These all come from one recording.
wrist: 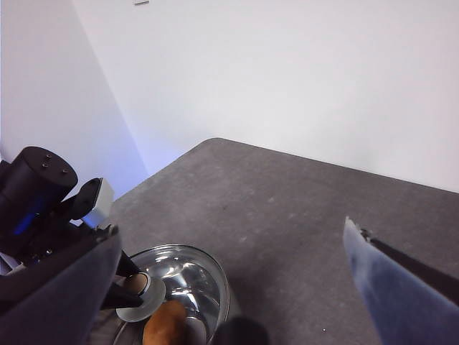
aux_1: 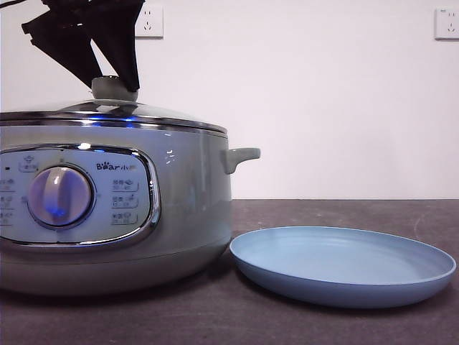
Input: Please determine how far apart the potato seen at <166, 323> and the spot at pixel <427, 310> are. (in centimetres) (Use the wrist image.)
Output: 46.4 centimeters
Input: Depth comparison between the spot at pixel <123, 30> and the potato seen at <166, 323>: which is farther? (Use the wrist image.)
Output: the spot at pixel <123, 30>
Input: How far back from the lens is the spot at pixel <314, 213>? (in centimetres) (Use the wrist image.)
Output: 74.1 centimeters
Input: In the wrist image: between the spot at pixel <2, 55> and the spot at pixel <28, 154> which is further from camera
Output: the spot at pixel <2, 55>
